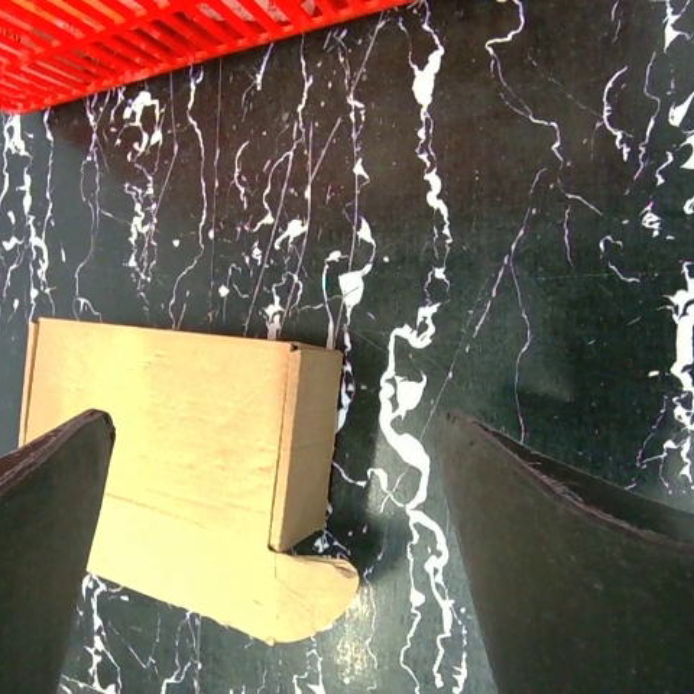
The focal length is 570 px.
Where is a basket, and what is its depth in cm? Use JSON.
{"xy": [18, 57], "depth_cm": 32.8}
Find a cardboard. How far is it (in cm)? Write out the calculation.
Position in the image: (220, 470)
Edge pixels: (179, 605), (205, 334)
Size in the image = √((205 - 179)² + (605 - 334)²) = 272 px
Physical size ≈ 13.7 cm
Distance from the camera = focal length × physical size / size in the image = 570 × 13.7 / 272 = 28.7 cm
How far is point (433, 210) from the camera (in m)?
0.276
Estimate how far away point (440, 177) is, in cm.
27.6
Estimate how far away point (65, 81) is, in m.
0.363
